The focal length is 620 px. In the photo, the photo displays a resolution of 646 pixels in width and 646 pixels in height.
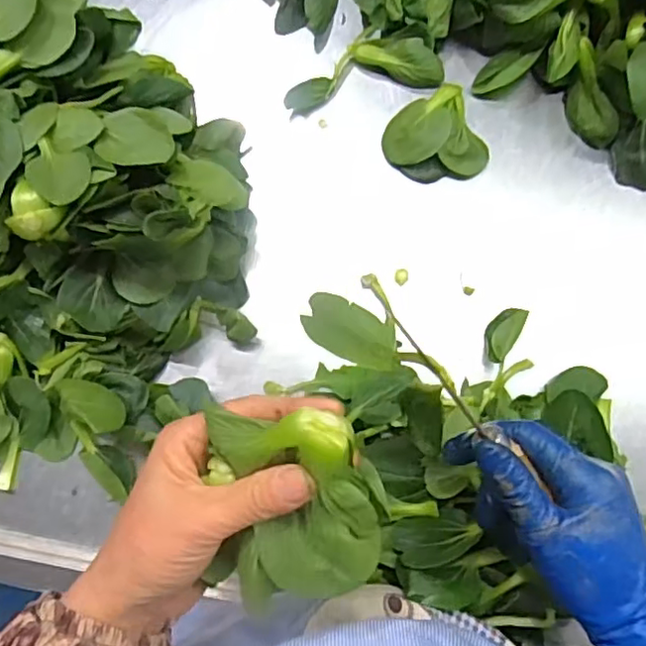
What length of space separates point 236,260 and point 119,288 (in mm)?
83

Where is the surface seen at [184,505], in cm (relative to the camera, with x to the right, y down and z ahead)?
(-5.7, 7.6, 25.5)

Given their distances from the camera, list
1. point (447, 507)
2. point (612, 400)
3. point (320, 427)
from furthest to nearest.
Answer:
point (612, 400), point (447, 507), point (320, 427)

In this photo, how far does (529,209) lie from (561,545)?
0.250 metres

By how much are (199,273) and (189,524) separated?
206 mm

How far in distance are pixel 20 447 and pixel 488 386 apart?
1.083 ft

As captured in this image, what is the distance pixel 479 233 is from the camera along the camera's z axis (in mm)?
450

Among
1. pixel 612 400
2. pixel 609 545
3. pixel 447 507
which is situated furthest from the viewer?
pixel 612 400

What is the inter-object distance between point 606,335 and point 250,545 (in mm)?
296

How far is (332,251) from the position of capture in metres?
0.463

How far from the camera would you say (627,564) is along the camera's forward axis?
0.288 meters

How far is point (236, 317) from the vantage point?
414mm

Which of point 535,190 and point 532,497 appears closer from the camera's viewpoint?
point 532,497

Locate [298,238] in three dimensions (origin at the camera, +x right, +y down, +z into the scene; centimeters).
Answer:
(-1.8, -6.4, 46.8)

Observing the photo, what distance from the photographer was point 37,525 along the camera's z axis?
0.433m

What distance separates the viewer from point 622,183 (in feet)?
1.477

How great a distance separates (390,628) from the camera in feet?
0.862

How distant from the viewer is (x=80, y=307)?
15.94 inches

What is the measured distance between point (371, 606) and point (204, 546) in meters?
0.125

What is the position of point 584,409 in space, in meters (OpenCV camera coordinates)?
(0.159, 0.053, 0.375)

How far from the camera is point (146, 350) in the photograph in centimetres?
44.7

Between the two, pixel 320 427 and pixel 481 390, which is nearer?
pixel 320 427

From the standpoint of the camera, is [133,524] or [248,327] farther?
[248,327]
